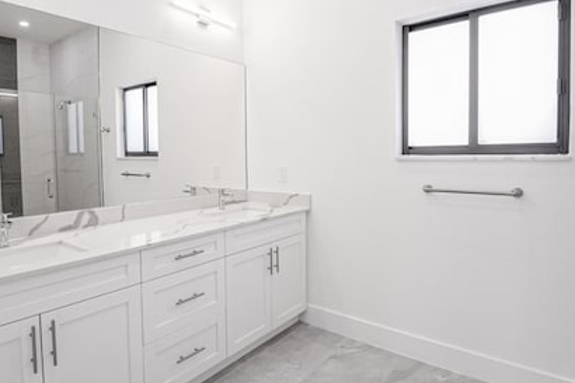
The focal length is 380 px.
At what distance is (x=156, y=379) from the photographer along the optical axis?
1809 millimetres

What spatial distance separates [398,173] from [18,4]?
228 cm

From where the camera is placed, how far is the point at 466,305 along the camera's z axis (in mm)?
2272

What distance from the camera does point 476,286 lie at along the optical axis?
7.32 ft

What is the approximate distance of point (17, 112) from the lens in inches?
71.1

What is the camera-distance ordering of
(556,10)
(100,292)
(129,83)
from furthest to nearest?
(129,83) → (556,10) → (100,292)

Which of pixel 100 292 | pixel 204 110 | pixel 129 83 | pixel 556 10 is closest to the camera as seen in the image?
pixel 100 292

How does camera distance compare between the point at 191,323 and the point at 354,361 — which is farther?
the point at 354,361

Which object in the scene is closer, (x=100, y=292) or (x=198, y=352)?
(x=100, y=292)

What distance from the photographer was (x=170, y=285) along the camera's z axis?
1.85m

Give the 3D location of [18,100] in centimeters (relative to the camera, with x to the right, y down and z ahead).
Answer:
(-136, -46, 181)

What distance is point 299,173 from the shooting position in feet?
9.36

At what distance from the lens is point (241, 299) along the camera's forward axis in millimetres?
2308

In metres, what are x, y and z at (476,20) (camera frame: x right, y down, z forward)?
(1.07, -0.98, 2.16)

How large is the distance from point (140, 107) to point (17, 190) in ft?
2.90

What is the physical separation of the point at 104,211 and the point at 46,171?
39cm

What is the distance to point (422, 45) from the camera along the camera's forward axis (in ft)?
7.84

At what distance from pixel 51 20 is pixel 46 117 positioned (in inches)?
20.2

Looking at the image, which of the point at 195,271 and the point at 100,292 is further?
the point at 195,271

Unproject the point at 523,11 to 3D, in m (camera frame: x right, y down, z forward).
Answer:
(1.26, -0.97, 2.05)

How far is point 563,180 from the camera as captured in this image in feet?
6.35

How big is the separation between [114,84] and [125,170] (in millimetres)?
534

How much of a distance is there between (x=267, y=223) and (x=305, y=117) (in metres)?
0.85
